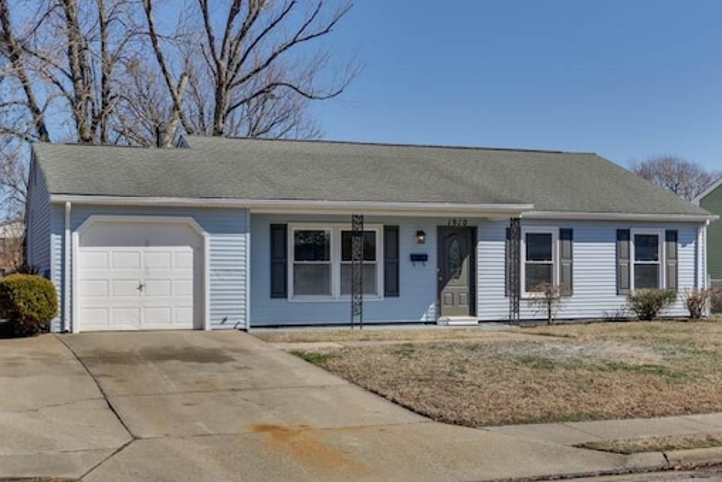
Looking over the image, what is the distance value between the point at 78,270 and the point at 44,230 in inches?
98.3

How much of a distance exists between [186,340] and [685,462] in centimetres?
944

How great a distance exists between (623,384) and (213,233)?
8.89 metres

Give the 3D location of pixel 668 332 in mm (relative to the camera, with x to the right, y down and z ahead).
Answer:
(6704, 1993, 17773)

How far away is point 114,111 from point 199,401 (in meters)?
23.9

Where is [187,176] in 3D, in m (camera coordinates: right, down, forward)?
(-3.70, -1.38, 17.58)

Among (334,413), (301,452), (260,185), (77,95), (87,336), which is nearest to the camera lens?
(301,452)

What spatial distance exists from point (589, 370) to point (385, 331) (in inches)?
244

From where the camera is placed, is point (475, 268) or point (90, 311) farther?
point (475, 268)

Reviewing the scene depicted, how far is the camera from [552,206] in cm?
2005

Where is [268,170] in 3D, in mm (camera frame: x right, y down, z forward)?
(-2134, -1624, 19012)

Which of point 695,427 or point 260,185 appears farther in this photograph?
point 260,185

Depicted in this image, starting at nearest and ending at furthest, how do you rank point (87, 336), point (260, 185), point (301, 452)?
1. point (301, 452)
2. point (87, 336)
3. point (260, 185)

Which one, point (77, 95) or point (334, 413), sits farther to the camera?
point (77, 95)

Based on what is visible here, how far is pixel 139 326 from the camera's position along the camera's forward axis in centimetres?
1622

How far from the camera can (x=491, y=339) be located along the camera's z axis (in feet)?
52.3

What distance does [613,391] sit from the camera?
34.6ft

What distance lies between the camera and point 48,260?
16503mm

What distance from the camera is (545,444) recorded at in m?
8.10

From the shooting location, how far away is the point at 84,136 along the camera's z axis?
1176 inches

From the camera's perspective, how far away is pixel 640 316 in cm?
2079

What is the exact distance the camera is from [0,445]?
7.56 meters

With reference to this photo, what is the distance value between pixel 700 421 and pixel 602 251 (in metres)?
11.8
